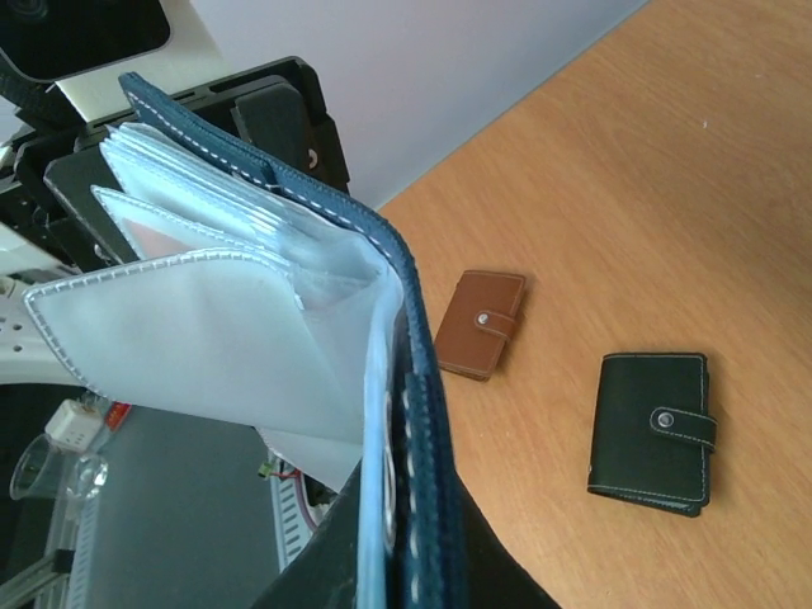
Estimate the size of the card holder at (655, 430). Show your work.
Actual size ~ 10.8 cm
Edge pixels: (646, 506), (663, 353)
Apparent size = sqrt((663 - 646)**2 + (506 - 353)**2) = 154 px
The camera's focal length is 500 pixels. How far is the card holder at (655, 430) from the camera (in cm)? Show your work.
Depth = focal length * actual size / apparent size = 500 * 10.8 / 154 = 35.1 cm
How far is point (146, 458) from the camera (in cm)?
70.8
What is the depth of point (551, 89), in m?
0.59
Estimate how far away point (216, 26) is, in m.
0.53
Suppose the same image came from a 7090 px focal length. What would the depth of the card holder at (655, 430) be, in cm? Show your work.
Depth = focal length * actual size / apparent size = 7090 * 10.8 / 154 = 497.2 cm
